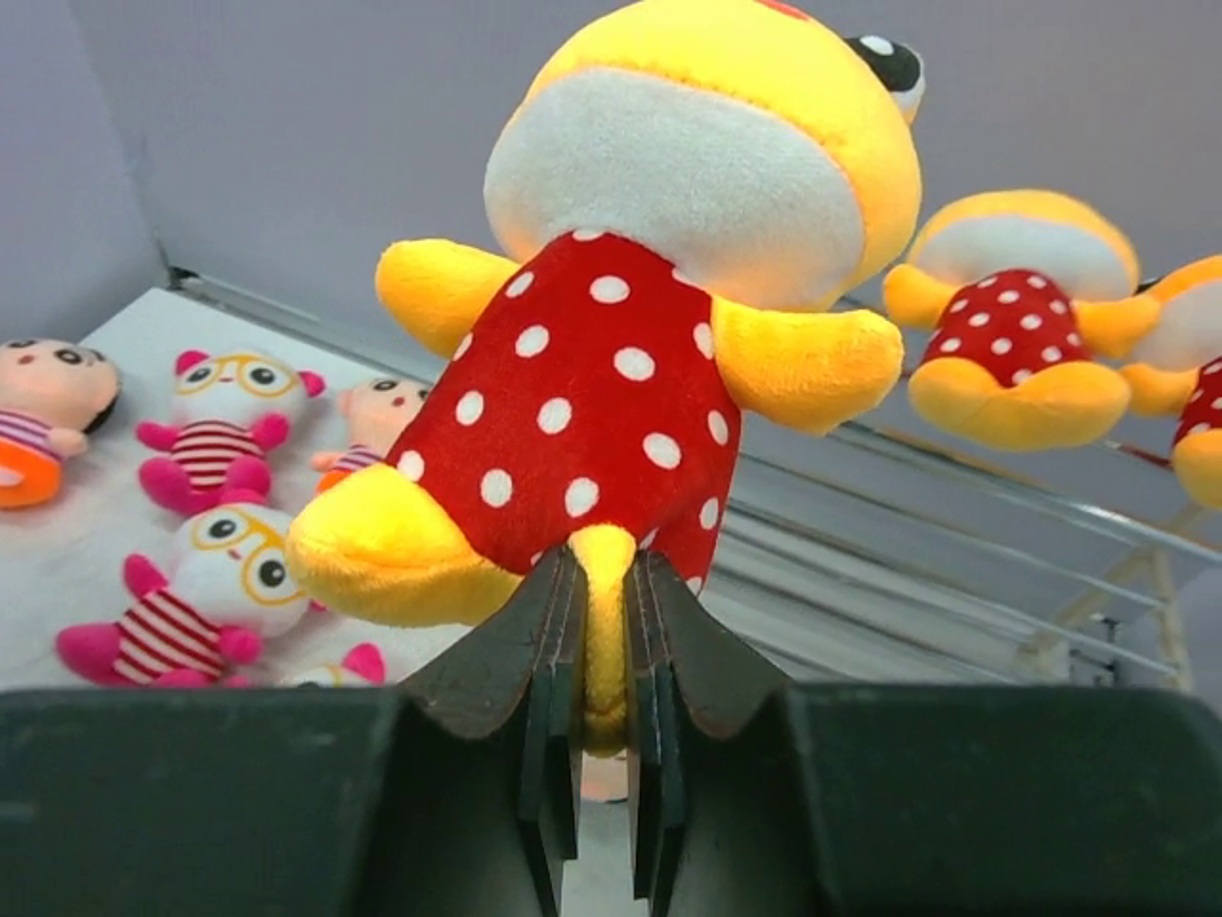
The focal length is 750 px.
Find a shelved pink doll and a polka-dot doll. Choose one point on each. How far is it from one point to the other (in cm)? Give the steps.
Shelved pink doll: pixel (239, 402), depth: about 71.0 cm
Polka-dot doll: pixel (701, 170), depth: about 15.7 cm
Difference in the image plane: about 36.9 cm
Depth difference = 71.0 - 15.7 = 55.3 cm
Straight-line distance = sqrt(difference in the image plane^2 + depth difference^2) = sqrt(36.9^2 + 55.3^2) = 66.5 cm
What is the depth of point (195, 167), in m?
0.809
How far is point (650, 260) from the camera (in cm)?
16.3
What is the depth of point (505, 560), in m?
0.145
